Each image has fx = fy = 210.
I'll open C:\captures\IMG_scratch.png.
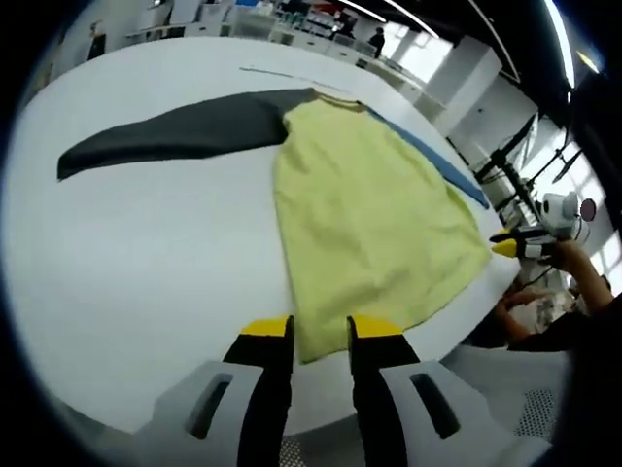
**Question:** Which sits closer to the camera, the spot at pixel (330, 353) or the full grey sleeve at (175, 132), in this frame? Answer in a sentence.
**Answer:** The spot at pixel (330, 353) is closest.

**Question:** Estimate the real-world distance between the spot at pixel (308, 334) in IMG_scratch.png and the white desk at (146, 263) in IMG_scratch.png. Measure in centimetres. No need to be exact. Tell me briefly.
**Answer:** About 13 cm apart.

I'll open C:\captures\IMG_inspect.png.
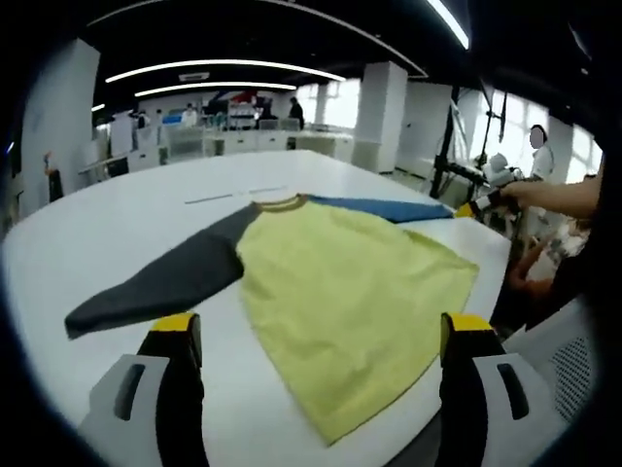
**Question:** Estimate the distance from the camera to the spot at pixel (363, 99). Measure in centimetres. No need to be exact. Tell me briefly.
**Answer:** Somewhere near 407 cm.

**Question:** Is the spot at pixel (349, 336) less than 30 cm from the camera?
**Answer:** Yes

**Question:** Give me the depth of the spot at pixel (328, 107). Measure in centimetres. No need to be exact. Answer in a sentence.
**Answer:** Its depth is about 545 cm.

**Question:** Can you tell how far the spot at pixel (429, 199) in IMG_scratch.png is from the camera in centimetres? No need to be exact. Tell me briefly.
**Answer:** Roughly 28 cm from the viewpoint.

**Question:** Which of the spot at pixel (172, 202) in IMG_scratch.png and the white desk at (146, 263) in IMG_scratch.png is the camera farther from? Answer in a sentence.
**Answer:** That's the spot at pixel (172, 202) in IMG_scratch.png.

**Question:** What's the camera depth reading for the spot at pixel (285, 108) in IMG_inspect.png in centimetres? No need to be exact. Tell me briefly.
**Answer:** About 596 cm.

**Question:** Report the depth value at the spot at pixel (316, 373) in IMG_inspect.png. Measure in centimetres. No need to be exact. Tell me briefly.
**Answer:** Roughly 15 cm.

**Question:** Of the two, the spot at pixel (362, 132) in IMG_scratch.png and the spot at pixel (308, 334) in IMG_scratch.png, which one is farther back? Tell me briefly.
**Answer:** Looks like the spot at pixel (362, 132) in IMG_scratch.png.

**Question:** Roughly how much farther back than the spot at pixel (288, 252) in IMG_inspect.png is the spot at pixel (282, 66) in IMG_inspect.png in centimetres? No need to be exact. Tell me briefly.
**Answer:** By about 388 cm.

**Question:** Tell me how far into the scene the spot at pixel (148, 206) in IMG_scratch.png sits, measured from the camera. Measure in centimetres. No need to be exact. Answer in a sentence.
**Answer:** I'd say 13 cm.

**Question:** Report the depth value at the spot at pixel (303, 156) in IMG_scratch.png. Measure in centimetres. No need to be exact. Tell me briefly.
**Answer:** About 21 cm.

